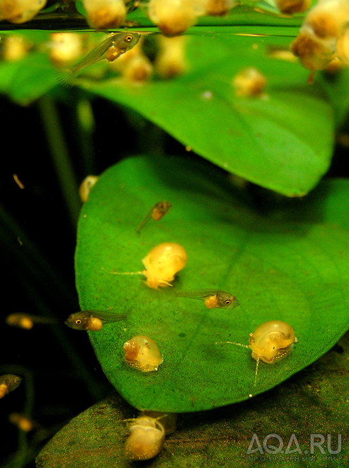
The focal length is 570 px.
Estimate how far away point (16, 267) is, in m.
0.08
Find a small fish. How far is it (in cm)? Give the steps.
Position in the image: (100, 54)
Opposite edges: (58, 80), (137, 33)
Size in pixels = sqrt((137 - 58)^2 + (80 - 33)^2) = 92 px
Actual size ≈ 1.1 cm
Depth = focal length * actual size / size in pixels = 570 * 1.1 / 92 = 6.8 cm
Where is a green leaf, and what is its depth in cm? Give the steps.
Position in the image: (240, 122)
Opposite edges: (81, 82), (332, 145)
Size in pixels = sqrt((332 - 81)^2 + (145 - 82)^2) = 259 px
Actual size ≈ 3.0 cm
Depth = focal length * actual size / size in pixels = 570 * 3.0 / 259 = 6.6 cm
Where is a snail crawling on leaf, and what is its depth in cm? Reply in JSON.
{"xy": [161, 265], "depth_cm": 5.6}
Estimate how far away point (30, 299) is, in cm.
7.6
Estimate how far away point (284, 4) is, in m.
0.06
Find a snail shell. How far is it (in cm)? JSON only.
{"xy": [272, 341], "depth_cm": 5.2}
